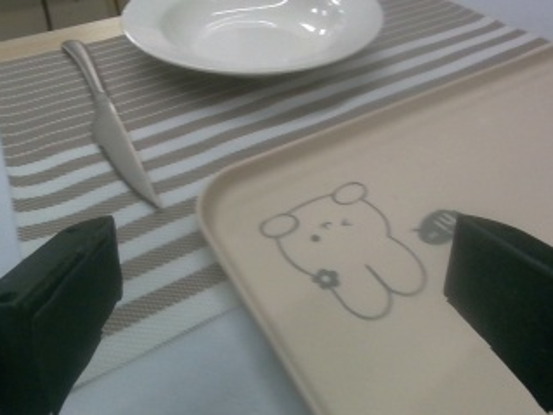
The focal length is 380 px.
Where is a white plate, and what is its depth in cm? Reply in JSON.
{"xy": [224, 37], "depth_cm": 33.3}
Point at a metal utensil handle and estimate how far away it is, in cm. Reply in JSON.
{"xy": [73, 47], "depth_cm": 32.8}
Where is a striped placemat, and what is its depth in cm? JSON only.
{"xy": [203, 120], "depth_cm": 26.2}
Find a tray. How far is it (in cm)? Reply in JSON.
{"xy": [326, 217], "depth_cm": 20.2}
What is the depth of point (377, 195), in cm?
21.3
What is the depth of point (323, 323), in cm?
16.4
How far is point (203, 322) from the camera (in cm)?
16.6
